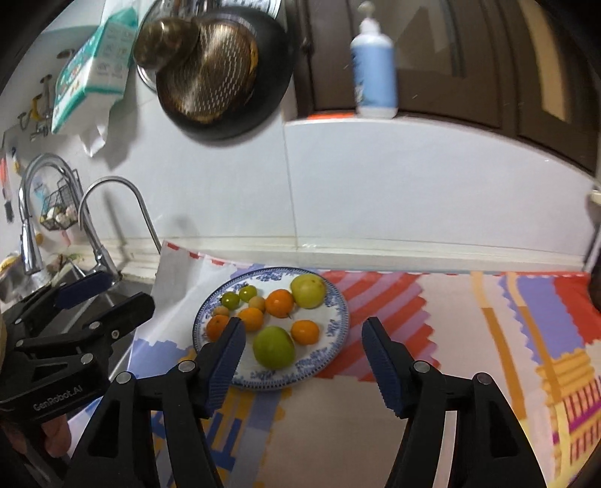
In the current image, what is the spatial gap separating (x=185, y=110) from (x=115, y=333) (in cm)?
30.4

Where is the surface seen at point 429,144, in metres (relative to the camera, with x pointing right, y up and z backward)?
(0.170, 0.155, -0.253)

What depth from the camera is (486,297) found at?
29.1 centimetres

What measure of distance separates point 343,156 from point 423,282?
231mm

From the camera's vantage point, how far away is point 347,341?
0.905 ft

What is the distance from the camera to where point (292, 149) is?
0.301 meters

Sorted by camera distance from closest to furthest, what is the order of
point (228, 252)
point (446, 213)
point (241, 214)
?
1. point (446, 213)
2. point (241, 214)
3. point (228, 252)

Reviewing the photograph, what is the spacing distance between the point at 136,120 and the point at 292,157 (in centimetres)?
33.0

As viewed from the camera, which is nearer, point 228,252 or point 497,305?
point 497,305

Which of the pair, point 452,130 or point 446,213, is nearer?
point 452,130

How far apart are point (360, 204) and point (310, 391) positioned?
0.854 ft

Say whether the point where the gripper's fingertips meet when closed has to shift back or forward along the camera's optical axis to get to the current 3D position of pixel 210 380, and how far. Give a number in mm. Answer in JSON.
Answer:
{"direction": "back", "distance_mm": 64}

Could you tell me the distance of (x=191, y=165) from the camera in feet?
1.120

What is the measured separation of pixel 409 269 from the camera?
0.354 metres

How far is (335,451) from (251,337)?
0.179 m

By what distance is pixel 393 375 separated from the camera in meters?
0.070

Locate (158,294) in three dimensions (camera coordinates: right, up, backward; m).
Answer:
(-0.245, -0.060, -0.332)

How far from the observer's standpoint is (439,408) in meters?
0.050

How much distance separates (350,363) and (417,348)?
0.288 feet

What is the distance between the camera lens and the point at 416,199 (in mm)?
304

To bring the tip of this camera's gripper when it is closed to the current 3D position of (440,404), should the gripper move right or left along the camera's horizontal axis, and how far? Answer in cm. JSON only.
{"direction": "right", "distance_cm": 4.0}

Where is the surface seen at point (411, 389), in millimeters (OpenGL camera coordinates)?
(36, -44, -62)

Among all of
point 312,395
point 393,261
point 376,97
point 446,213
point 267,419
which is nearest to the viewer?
point 267,419

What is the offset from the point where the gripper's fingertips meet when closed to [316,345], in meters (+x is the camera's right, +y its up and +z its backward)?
(0.014, -0.069, -0.137)

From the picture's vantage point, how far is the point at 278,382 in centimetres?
22.4

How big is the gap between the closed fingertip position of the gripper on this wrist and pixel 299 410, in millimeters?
145

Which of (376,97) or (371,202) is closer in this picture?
(376,97)
